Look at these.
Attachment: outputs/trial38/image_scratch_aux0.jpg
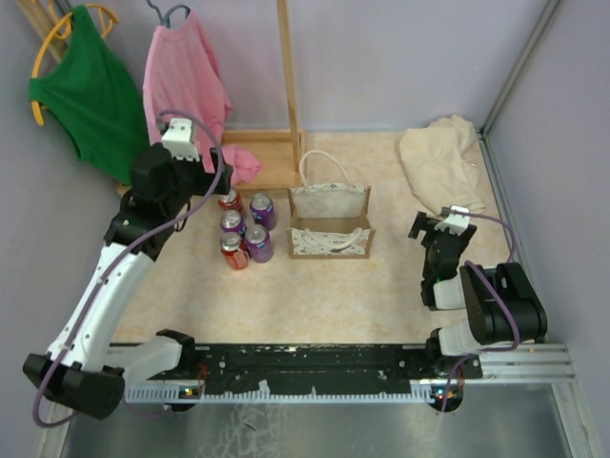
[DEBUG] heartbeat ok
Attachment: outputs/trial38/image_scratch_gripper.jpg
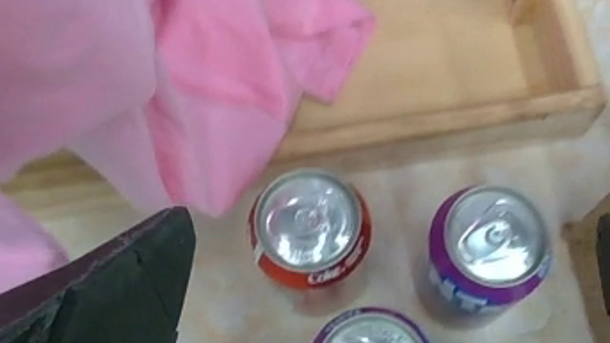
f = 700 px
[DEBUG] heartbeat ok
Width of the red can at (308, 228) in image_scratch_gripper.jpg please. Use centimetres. The estimated width of the red can at (308, 228) in image_scratch_gripper.jpg is 6.1 cm.
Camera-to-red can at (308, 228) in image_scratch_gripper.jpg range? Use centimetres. The z-distance from the camera to the red can at (308, 228) in image_scratch_gripper.jpg is 35.1 cm.
